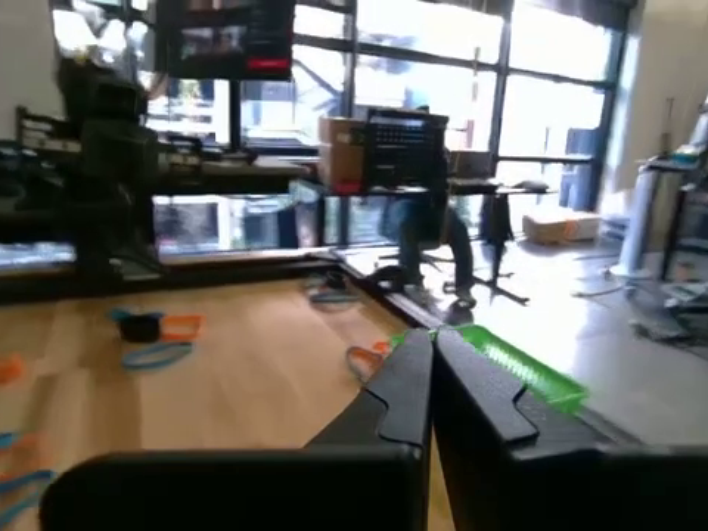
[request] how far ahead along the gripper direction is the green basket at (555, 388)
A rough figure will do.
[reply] ~25cm.
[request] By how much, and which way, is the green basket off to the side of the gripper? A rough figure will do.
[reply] Right 13cm.
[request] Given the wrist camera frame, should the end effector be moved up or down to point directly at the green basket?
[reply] Down.
